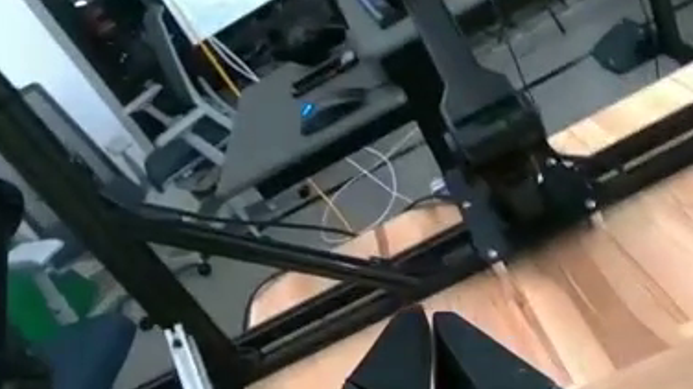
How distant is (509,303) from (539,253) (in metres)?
0.070

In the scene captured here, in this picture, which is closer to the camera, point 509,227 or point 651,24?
point 509,227

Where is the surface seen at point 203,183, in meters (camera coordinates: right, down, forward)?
(-0.714, -0.051, 3.086)

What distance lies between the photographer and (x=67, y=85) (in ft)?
10.490

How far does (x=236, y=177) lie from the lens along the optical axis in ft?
3.396

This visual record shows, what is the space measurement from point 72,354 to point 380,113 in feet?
4.125

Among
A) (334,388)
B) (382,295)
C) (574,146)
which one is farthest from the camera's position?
(574,146)

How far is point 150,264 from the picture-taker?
0.581 meters

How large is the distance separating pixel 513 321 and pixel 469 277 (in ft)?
0.295

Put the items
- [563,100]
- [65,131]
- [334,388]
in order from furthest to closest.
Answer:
[65,131] → [563,100] → [334,388]

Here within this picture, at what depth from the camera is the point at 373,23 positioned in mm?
1048

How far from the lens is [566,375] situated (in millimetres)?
446

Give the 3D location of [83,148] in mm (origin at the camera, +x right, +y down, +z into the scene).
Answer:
(-1249, -215, 2954)

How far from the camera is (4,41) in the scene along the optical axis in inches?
118.74

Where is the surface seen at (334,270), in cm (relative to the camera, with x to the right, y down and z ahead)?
(-1.1, 7.7, 60.2)

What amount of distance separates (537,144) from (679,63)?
212.9 centimetres

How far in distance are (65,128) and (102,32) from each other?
0.709m

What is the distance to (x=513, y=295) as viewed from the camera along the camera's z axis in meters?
0.551

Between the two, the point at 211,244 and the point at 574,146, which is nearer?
the point at 211,244

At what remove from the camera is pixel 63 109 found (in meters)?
3.132

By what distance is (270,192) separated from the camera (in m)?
1.019

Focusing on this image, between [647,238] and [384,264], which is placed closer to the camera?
[647,238]

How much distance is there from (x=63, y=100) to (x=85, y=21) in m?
0.470
